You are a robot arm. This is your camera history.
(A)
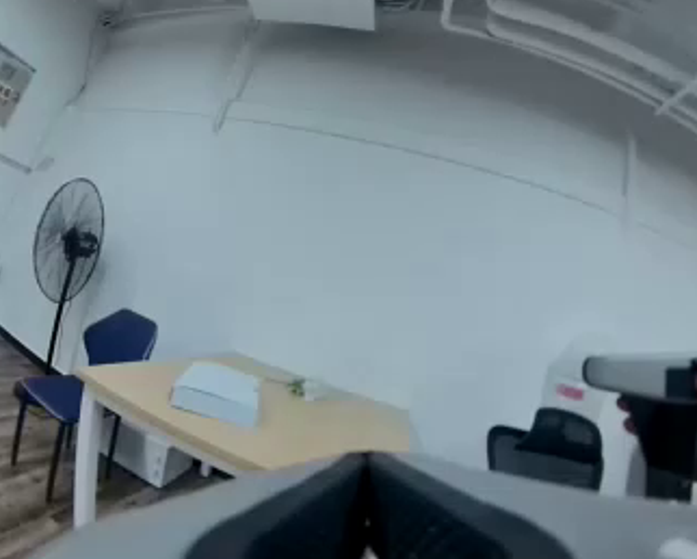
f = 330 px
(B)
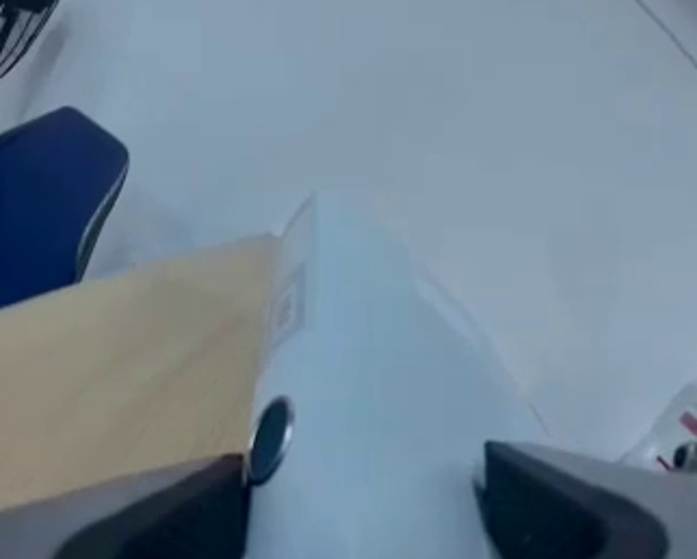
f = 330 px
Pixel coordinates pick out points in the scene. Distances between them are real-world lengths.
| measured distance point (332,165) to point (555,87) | 75 centimeters. |
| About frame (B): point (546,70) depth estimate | 84 centimeters. |
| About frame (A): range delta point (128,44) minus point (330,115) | 43 centimeters. |
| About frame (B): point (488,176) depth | 93 centimeters. |
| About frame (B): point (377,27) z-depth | 85 centimeters. |
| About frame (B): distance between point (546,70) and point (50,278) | 143 centimeters. |
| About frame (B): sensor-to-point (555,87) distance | 86 centimeters. |
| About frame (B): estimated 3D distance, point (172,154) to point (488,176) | 100 centimeters. |
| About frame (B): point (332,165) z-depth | 94 centimeters. |
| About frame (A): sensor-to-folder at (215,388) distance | 93 centimeters. |
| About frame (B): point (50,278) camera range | 54 centimeters. |
